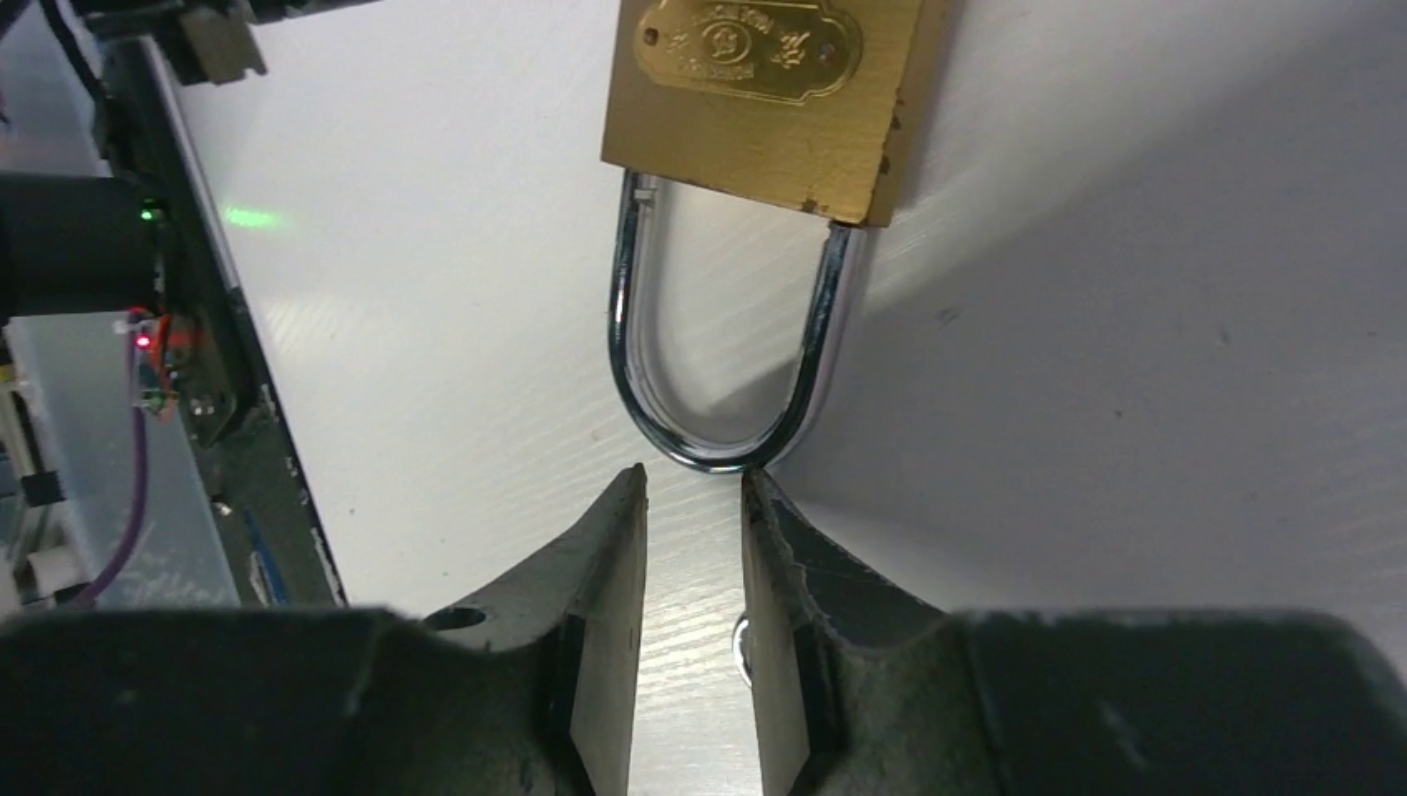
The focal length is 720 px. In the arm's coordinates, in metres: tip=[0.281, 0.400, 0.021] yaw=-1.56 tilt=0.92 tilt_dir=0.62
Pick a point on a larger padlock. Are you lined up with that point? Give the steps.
Larger padlock: pixel (769, 90)
Going straight down, the gripper lands at: (716, 472)
Offset right in the picture ≈ 0.020 m
Offset up in the picture ≈ 0.074 m
Picture right, in the arm's axes = (cos(yaw), sin(yaw)) = (cos(-1.56), sin(-1.56)) = (0.011, -1.000)
Picture up, in the arm's axes = (-sin(yaw), cos(yaw)) = (1.000, 0.011)
Move = offset right × picture right + offset up × picture up = 0.020 × (0.011, -1.000) + 0.074 × (1.000, 0.011) = (0.074, -0.019) m
Target = tip + move = (0.281, 0.400) + (0.074, -0.019) = (0.355, 0.381) m
Length of the move = √(0.074² + (-0.019)²) = 0.076 m
Lined up (within 0.02 m)? 0.076 ≥ 0.02, so no
